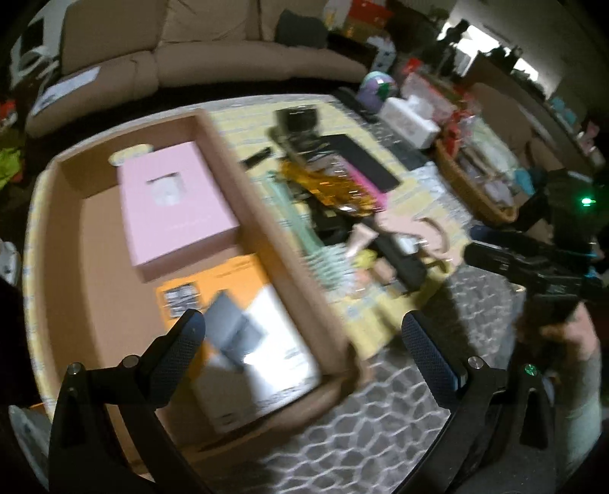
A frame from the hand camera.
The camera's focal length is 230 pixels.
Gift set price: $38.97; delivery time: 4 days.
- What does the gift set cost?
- The gift set costs $38.97.
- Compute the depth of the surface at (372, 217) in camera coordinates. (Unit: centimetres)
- Approximately 31.6cm.
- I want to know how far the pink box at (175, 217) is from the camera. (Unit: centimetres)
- Approximately 22.2cm.
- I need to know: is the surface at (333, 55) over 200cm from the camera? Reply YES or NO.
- NO.
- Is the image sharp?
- No, it's blurry.
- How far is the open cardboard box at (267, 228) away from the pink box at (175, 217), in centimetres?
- Approximately 11.2cm.
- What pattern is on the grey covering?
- A pebble-like pattern with pale outlines.
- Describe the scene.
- A cardboard box holding a pink box and an orange and white package sits on a cloth-covered surface in a living room. Beside it is a pile of assorted items, including a light green hairbrush, with a wicker basket further back. A brown sofa is in the background, and black gripper fingers reach in from the bottom edge.
